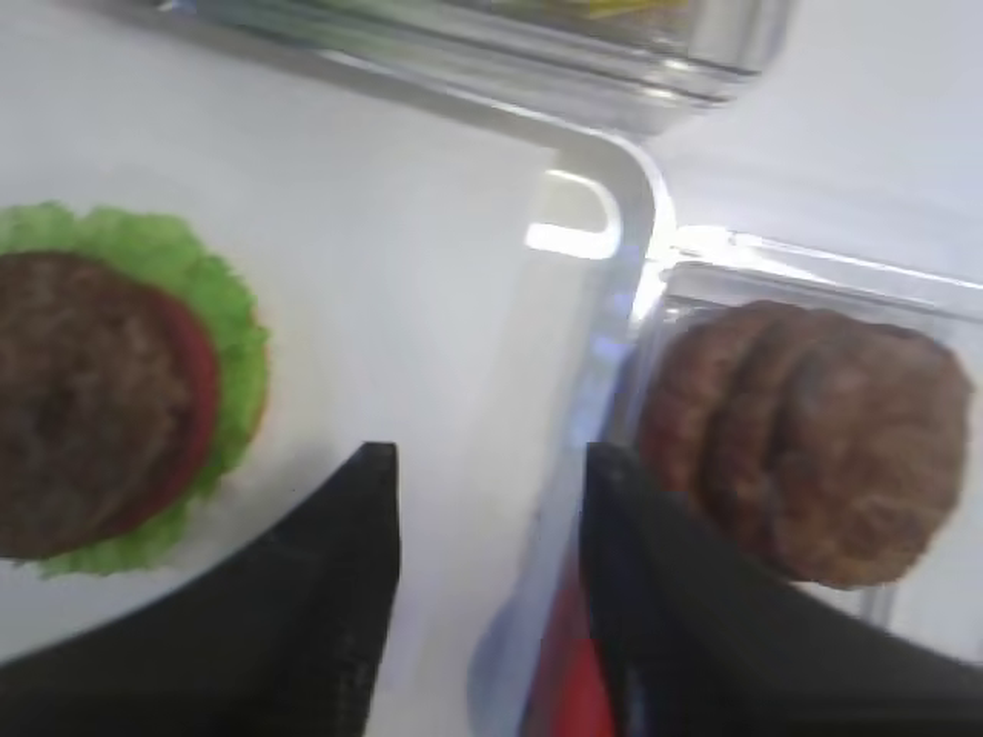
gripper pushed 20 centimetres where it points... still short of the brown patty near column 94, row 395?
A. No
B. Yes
A
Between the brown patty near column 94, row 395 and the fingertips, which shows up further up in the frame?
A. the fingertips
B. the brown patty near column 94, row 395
B
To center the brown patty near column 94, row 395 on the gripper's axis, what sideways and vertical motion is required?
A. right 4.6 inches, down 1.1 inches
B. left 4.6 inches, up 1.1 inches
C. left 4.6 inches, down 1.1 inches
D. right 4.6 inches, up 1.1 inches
C
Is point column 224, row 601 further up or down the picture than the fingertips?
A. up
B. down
B
